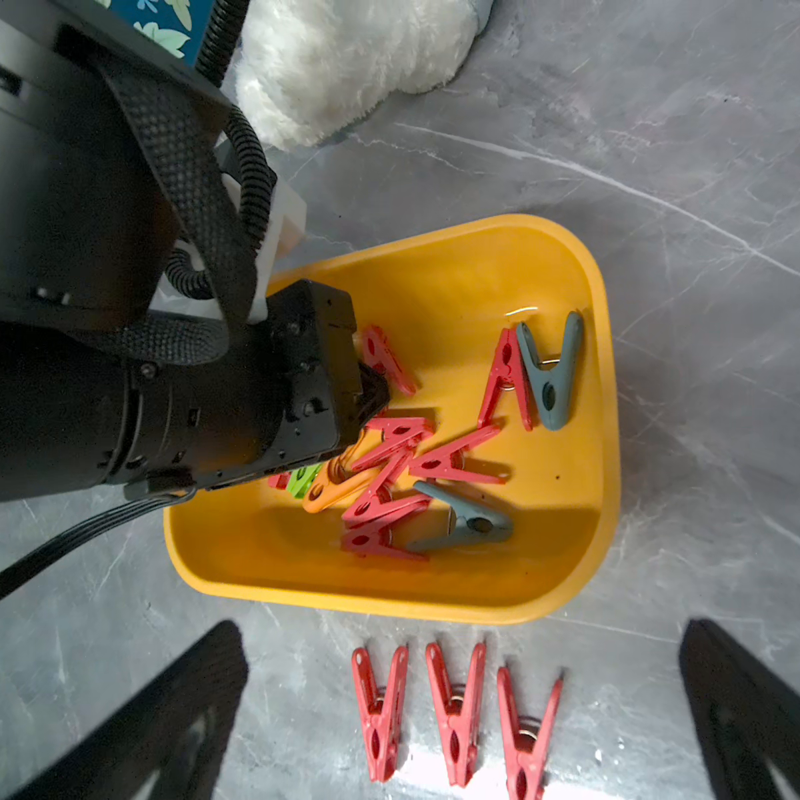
> If a level laser beam moves upward across the image from its bottom, which of the grey-blue clothespin at <549, 381> or the red A-shaped plastic clothespin at <381, 712> does it cross first?
the red A-shaped plastic clothespin
> If you reflected this image in a mirror held along its side edge, would the reflection show the grey-blue clothespin at <549, 381> to the left or right of the red A-shaped plastic clothespin at <381, 712>?
left
> A lid slides in horizontally and hides the red A-shaped plastic clothespin at <381, 712> only after hiding the grey-blue clothespin at <549, 381>. From which side of the image does it enter: right or left?
right
> With y growing downward, would a filter keeping objects whose y is smaller than the y of the grey-blue clothespin at <549, 381> keep the red A-shaped plastic clothespin at <381, 712>?
no
